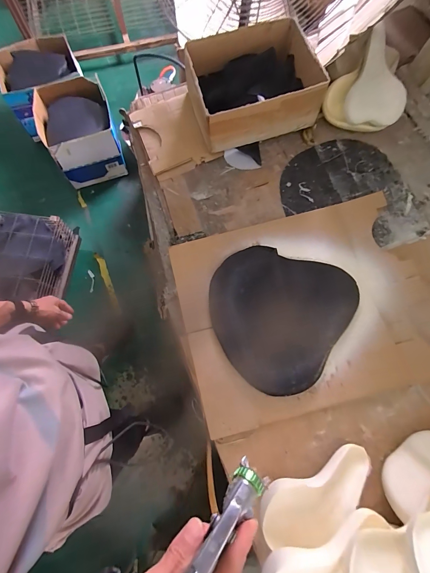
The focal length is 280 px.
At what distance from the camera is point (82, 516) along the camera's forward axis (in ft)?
1.46

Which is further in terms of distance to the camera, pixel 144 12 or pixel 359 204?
pixel 144 12

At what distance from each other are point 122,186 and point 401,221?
148.7cm

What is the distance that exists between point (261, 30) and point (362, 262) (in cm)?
71.5

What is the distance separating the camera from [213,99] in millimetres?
790

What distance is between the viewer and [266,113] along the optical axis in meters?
0.73

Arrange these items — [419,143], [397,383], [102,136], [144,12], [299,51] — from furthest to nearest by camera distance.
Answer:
[144,12] > [102,136] > [419,143] > [299,51] > [397,383]

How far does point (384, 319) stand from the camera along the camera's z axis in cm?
73.3

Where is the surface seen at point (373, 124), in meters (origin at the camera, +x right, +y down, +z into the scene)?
(0.451, -0.468, 0.816)

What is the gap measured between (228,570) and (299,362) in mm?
481

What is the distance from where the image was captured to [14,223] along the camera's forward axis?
1.28 meters

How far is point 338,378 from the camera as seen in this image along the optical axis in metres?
0.69

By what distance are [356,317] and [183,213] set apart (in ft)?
1.75

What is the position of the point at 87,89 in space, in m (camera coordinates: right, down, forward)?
(-0.746, -1.151, 1.538)

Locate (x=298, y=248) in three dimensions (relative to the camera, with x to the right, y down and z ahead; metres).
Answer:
(0.218, -0.105, 0.762)

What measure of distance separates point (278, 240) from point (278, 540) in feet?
2.11

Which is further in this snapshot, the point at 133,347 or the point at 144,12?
the point at 144,12

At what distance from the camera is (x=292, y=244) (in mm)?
766

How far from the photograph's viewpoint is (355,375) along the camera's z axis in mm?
694

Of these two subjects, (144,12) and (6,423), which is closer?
(6,423)

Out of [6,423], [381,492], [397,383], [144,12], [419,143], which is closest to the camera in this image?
[6,423]

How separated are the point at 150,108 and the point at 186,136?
191mm

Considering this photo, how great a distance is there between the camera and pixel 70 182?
65.13 inches
